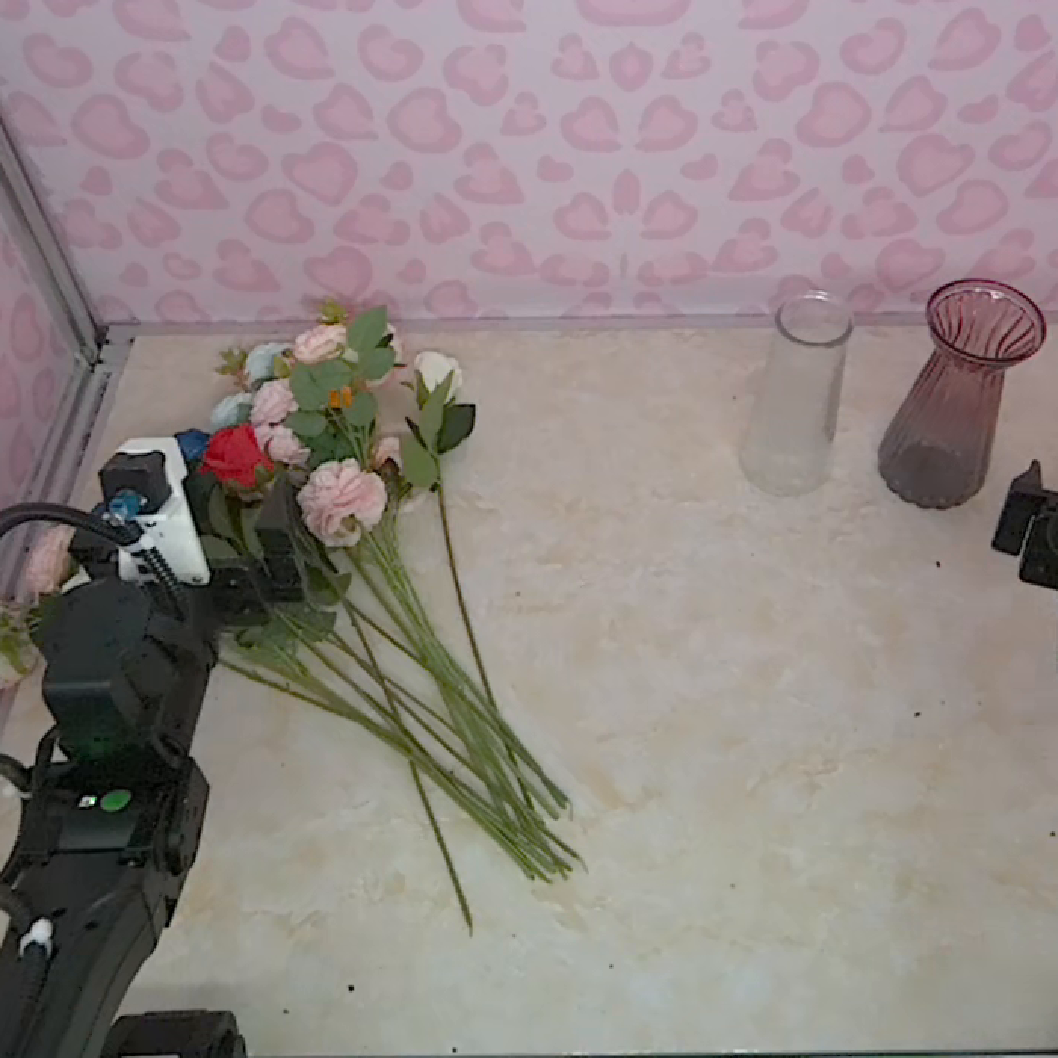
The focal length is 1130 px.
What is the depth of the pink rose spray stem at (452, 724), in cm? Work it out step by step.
Edges: (329, 579), (575, 868)
Actual size: about 32.6 cm
Size in the image = sqrt((575 - 329)^2 + (868 - 579)^2) = 380 px
Depth = focal length * actual size / size in the image = 1130 * 32.6 / 380 = 96.9 cm
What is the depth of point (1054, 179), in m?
1.130
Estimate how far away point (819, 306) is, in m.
0.976
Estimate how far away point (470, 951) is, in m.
0.830
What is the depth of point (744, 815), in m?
0.893
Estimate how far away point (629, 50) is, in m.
1.029
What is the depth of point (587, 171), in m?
1.126
